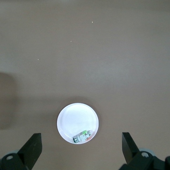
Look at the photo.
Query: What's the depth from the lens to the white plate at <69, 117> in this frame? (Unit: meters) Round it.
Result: Approximately 0.62 meters
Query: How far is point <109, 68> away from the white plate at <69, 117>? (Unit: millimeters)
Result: Approximately 281 millimeters
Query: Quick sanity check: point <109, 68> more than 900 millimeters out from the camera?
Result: No
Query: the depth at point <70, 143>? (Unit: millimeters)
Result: Approximately 628 millimeters
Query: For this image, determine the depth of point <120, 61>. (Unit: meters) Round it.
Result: Approximately 0.61 meters
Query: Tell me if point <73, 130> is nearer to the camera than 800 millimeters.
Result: Yes
